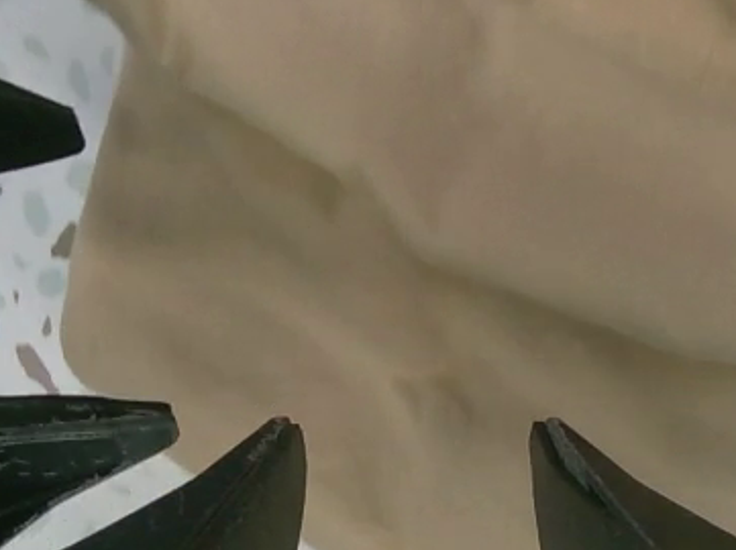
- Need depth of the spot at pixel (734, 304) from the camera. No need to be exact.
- Roughly 16 centimeters from the viewpoint.
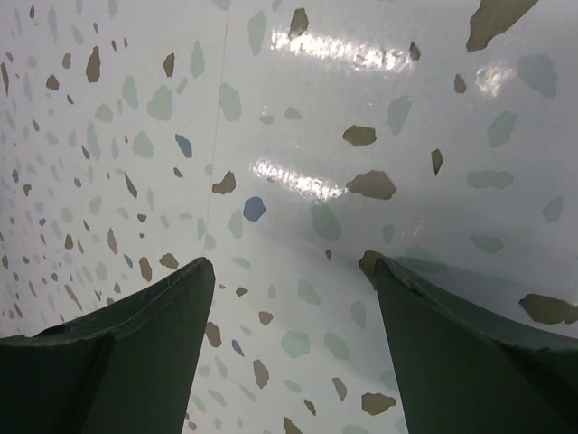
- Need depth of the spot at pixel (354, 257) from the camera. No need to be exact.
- Roughly 16 centimeters from the viewpoint.
